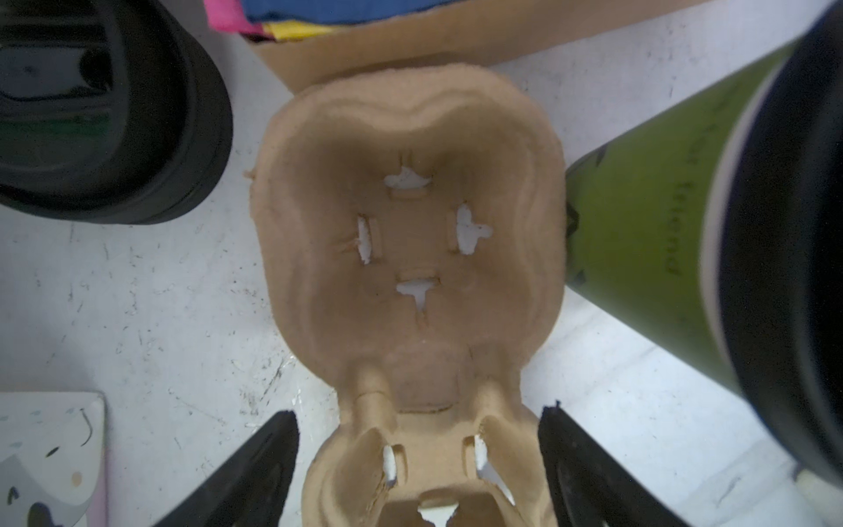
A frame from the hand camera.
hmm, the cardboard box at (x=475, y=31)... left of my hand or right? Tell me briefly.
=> Right for the cardboard box at (x=475, y=31).
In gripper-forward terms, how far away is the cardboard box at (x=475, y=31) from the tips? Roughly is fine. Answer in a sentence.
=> That'd be 6 cm.
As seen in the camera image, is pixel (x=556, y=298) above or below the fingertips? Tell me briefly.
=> Pixel (x=556, y=298) appears above the fingertips in the camera image.
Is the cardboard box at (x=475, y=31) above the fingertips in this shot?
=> Yes.
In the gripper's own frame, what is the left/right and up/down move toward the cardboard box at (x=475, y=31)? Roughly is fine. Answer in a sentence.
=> The gripper should go 2 cm to the right and 11 cm up.
